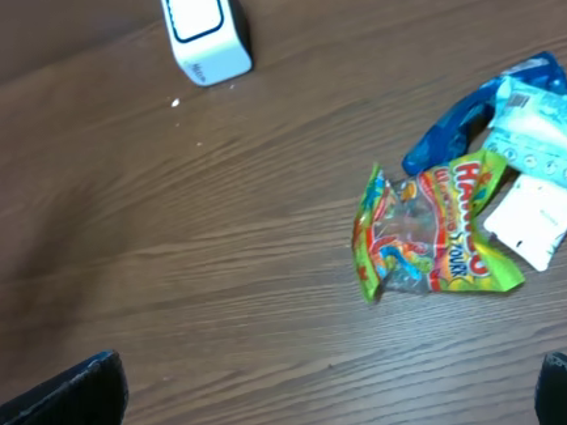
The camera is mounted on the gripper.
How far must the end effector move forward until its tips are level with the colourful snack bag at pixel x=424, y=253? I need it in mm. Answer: 275mm
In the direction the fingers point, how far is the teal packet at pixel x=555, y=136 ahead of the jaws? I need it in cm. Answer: 28.3cm
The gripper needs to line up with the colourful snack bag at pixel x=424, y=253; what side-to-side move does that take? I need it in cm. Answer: 8.7cm right
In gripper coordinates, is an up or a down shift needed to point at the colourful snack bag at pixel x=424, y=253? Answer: down
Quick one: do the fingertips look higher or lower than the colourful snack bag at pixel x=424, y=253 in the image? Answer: lower
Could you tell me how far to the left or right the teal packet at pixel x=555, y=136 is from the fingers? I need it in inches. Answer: 7.5in right
